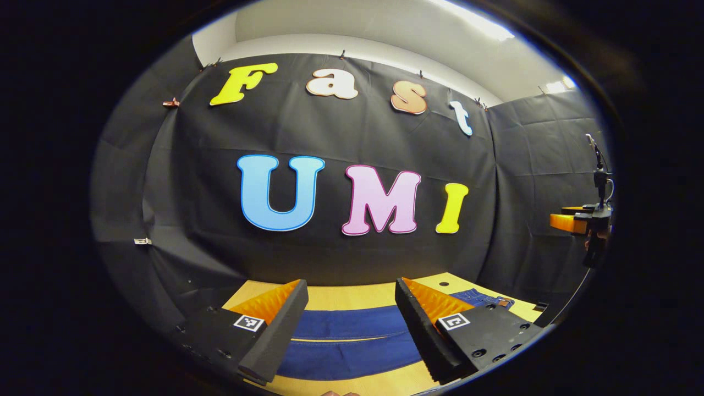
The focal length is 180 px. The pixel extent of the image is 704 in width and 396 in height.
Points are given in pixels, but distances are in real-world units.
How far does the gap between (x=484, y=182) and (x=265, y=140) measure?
3.775 feet

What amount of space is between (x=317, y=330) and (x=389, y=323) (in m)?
0.25

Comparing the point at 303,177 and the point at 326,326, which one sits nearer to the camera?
the point at 326,326

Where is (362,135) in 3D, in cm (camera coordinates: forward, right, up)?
(66.3, 4.9, 30.3)

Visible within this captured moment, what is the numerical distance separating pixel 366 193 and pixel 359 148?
0.20 m

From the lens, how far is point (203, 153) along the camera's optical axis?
0.52 m

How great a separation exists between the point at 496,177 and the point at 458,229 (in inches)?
19.02

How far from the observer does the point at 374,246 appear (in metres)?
0.74

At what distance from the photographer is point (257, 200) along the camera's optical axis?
0.59 m

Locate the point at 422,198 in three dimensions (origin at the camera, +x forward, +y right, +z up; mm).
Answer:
(755, 326, 13)

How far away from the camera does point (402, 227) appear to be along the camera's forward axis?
74.7 centimetres

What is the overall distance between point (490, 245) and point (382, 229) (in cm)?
77.5

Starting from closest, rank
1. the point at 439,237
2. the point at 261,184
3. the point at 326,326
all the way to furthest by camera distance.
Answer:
the point at 326,326, the point at 261,184, the point at 439,237

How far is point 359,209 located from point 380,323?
500 millimetres

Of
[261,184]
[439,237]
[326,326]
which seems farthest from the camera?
[439,237]

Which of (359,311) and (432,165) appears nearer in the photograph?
(359,311)

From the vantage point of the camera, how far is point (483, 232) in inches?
32.83

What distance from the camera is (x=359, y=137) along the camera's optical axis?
26.01 inches

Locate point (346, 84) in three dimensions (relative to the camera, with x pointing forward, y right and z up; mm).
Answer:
(620, -17, 588)

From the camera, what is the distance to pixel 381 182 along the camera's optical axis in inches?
27.62

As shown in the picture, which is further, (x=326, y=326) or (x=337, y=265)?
(x=337, y=265)

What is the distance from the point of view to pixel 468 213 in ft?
2.70

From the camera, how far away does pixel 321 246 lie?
68.6 cm
